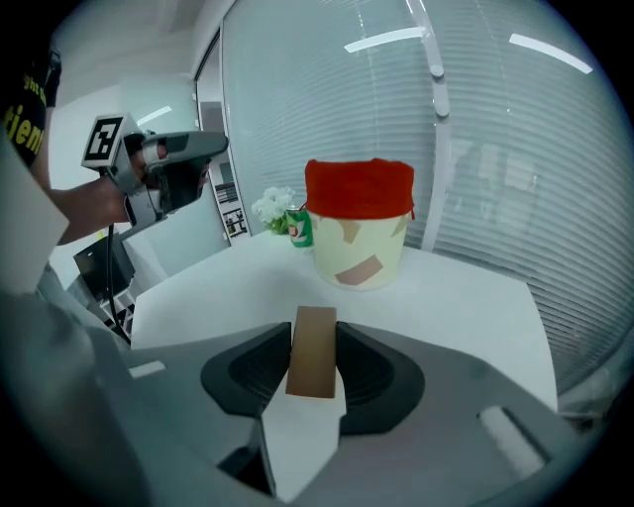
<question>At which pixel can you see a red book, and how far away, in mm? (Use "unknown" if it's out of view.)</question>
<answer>unknown</answer>
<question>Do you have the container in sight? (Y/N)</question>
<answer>Y</answer>
